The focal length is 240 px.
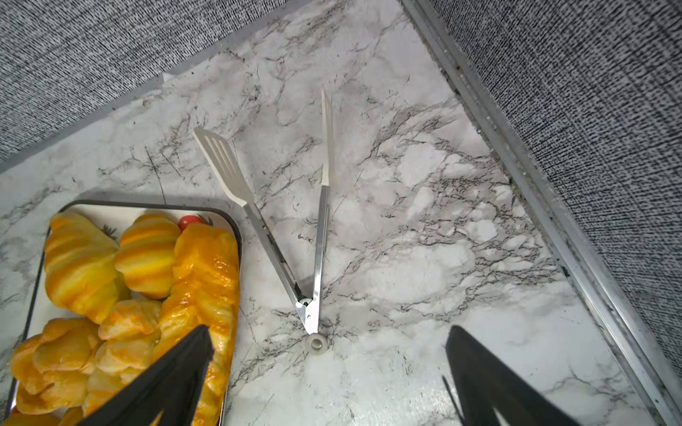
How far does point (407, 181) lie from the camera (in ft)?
0.911

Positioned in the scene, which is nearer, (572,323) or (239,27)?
(572,323)

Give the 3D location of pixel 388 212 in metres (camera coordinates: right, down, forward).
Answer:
(0.066, 0.008, 0.275)

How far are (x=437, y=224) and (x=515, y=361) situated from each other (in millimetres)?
144

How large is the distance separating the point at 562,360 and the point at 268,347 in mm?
298

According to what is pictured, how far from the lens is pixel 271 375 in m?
0.264

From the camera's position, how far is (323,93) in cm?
24.1

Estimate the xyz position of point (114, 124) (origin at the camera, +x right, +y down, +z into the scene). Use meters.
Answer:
(-0.311, -0.108, 0.342)

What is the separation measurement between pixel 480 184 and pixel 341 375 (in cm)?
24.8

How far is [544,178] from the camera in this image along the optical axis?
302 mm

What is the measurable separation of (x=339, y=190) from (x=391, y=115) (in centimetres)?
10.8

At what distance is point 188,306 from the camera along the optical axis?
249 mm

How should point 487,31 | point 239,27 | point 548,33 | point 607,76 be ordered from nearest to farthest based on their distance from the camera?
point 607,76
point 548,33
point 487,31
point 239,27

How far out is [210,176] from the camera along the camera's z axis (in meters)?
0.311

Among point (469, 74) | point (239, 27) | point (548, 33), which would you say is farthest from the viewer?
point (239, 27)

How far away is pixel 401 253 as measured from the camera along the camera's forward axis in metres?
0.266

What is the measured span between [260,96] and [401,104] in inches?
7.22

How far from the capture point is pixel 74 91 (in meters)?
0.341

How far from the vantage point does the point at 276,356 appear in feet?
0.874

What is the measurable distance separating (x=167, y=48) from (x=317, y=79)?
0.227 m

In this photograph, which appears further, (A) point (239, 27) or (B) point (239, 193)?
(A) point (239, 27)

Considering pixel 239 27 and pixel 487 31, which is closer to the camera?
pixel 487 31

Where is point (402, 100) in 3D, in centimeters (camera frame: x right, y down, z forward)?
(8.8, -12.0, 29.4)
